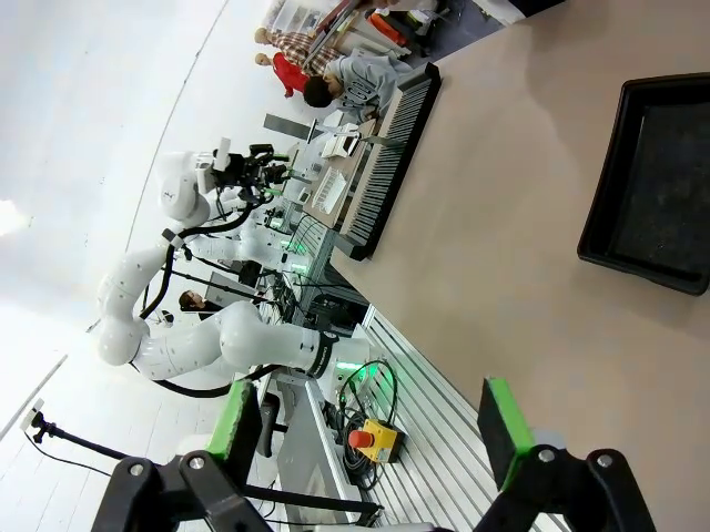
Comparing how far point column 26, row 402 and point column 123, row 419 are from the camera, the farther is point column 123, row 419.
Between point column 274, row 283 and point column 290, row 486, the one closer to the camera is point column 290, row 486.
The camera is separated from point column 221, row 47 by 4.37 m.
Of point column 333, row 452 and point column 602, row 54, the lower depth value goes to point column 602, row 54.
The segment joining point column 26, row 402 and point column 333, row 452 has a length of 3.25 m.
